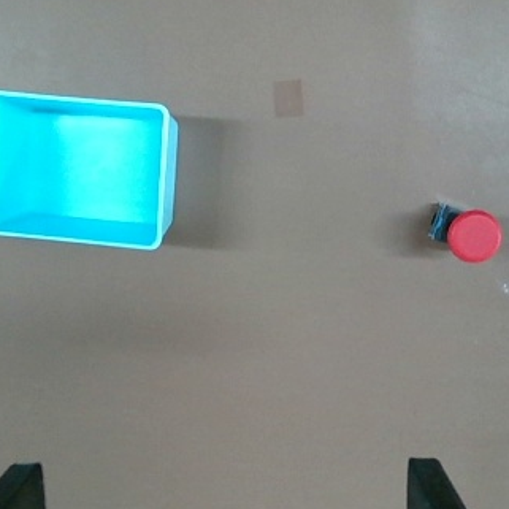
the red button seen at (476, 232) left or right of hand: right
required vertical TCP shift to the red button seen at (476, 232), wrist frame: 4.5 cm up
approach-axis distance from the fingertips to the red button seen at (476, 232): 28.3 cm
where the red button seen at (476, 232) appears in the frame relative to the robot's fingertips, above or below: above
